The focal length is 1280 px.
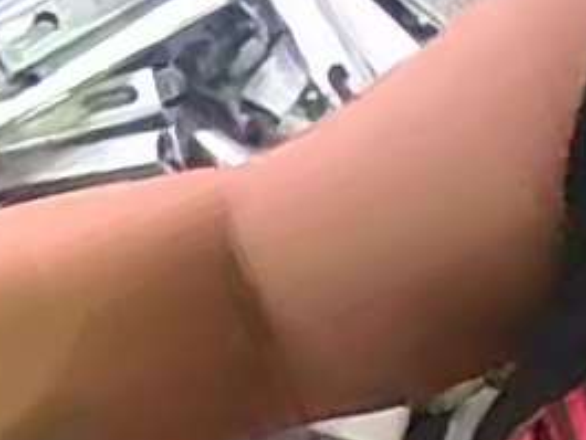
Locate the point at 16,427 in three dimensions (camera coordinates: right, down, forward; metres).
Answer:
(-0.073, 0.055, 0.345)

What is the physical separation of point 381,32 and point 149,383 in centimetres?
41.6

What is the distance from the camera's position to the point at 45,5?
0.66m

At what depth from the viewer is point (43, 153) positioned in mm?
654

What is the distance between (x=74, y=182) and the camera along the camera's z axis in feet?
2.14

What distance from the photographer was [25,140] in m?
0.65

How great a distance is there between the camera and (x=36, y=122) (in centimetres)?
65.4

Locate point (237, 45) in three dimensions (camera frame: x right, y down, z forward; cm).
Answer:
(-3.1, -9.8, 71.5)

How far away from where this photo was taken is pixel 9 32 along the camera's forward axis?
2.125 ft

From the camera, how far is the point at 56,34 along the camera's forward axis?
2.156 feet

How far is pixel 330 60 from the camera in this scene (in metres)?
0.72

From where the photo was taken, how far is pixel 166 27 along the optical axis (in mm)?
686

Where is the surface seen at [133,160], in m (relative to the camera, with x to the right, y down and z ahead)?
(-0.082, -0.031, 0.659)
